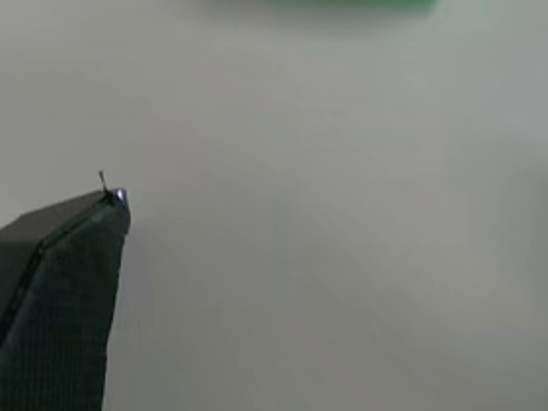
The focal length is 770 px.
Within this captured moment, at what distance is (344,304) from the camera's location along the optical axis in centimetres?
9.6

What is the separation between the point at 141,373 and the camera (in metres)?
0.09

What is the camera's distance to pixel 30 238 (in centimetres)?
8.2

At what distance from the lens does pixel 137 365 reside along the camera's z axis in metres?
0.09

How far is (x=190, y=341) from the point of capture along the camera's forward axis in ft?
0.30

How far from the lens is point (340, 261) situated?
0.10 meters

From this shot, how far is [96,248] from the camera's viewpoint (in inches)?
3.61

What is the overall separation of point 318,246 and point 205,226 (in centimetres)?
1.5

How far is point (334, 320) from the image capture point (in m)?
0.10

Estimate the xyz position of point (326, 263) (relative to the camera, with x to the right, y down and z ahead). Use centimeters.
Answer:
(0.7, 0.7, 9.9)

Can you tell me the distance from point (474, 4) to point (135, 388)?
0.269 feet

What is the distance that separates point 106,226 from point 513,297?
5.1 centimetres

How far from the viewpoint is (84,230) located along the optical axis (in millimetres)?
89

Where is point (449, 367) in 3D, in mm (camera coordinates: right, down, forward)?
(21, 19, 91)

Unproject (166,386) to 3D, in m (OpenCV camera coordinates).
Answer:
(-0.012, 0.021, 0.089)
